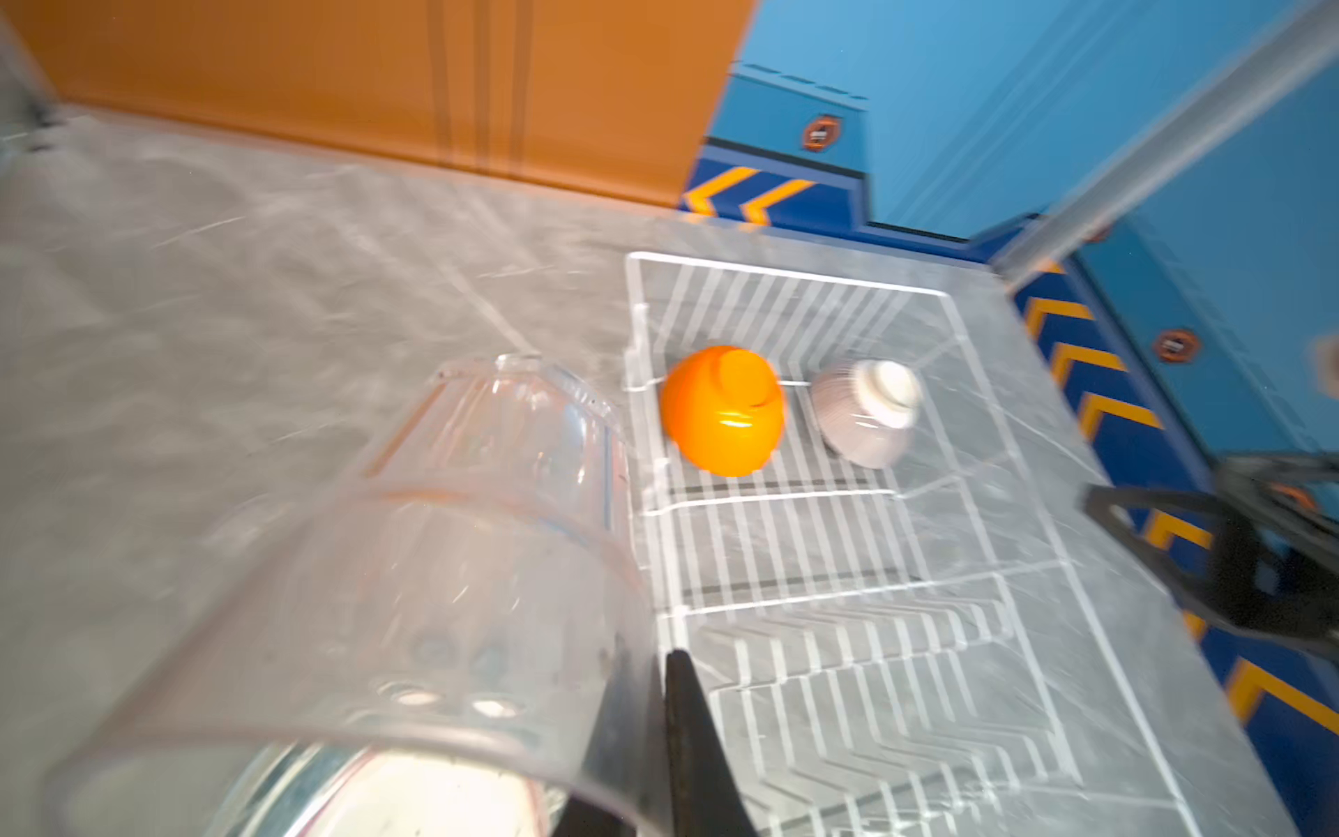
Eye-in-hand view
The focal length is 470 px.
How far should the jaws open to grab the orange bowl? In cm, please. 10.6 cm
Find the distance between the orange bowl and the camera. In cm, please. 37.7 cm
